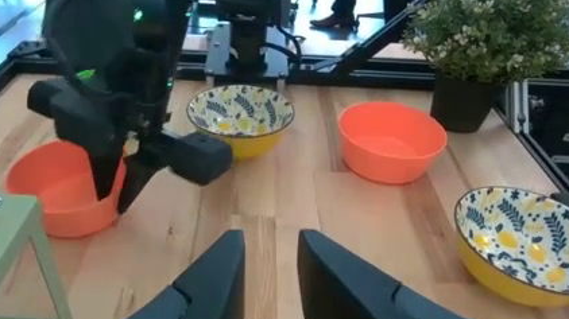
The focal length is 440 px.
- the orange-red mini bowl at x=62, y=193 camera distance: 44 centimetres
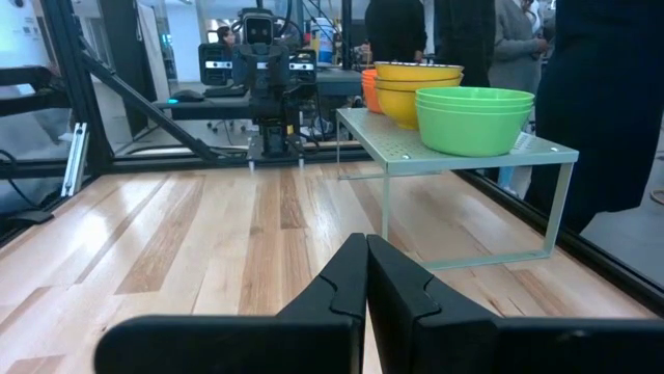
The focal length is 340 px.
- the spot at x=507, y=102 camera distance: 31 centimetres
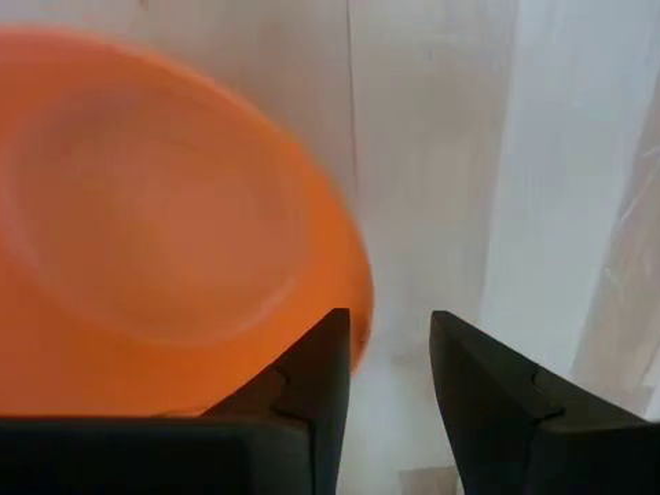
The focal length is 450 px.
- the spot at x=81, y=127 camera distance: 12 centimetres
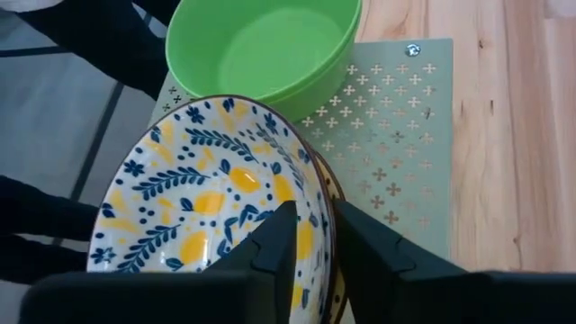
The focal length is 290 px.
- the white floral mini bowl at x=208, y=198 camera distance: 15 centimetres
